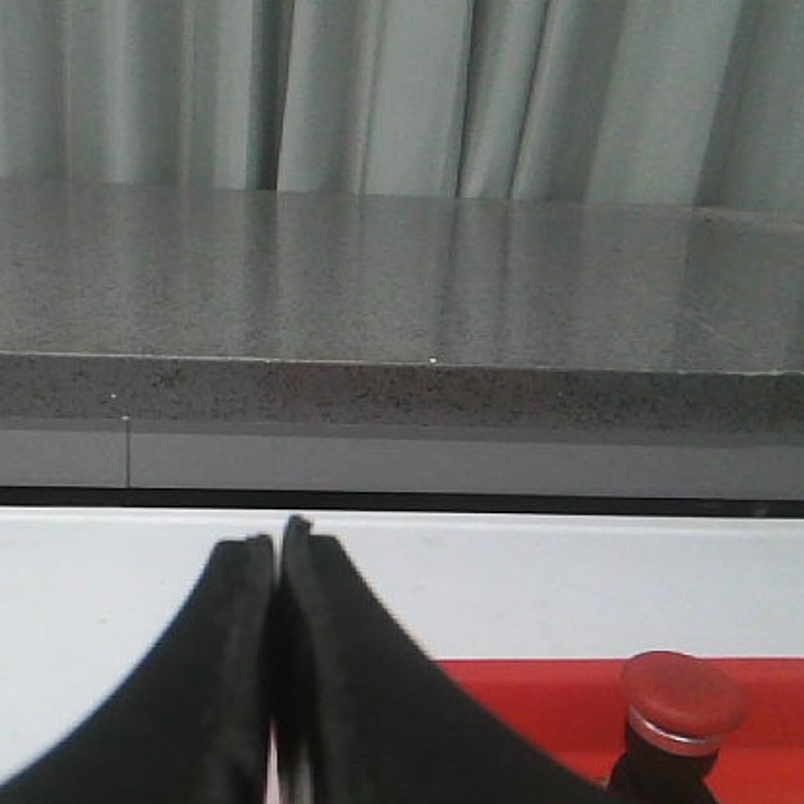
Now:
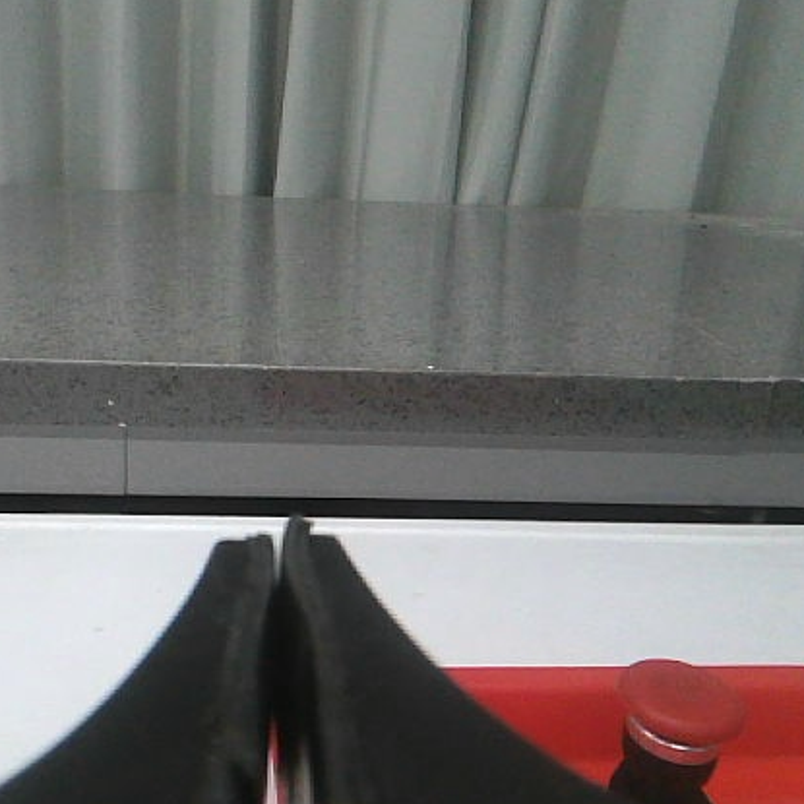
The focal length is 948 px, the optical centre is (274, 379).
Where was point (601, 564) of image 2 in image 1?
[603, 558]
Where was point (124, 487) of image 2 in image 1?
[127, 480]
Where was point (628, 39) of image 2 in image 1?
[631, 34]
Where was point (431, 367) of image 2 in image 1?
[433, 360]
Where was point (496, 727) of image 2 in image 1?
on the gripper
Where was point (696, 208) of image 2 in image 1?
[699, 202]
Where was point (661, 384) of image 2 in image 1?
[664, 378]
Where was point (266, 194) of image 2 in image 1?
[268, 189]
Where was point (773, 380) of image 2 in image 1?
[776, 374]
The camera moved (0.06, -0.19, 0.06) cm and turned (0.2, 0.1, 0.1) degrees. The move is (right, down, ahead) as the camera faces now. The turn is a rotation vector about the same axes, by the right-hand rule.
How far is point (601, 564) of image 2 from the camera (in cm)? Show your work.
Match in image 1: (603, 558)
Lens distortion: small
Corrected for the turn = (603, 558) rotated by (-0.2, -0.1, -0.1) degrees = (602, 561)
Shift in y = 561 − 564 = -3 px, too small to triangulate
Estimated depth ≈ 54.6 cm
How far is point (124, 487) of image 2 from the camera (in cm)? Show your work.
Match in image 1: (127, 480)
Lens distortion: small
Corrected for the turn = (127, 480) rotated by (-0.2, -0.1, -0.1) degrees = (125, 484)
Shift in y = 484 − 487 = -3 px, too small to triangulate
Estimated depth ≈ 58.2 cm
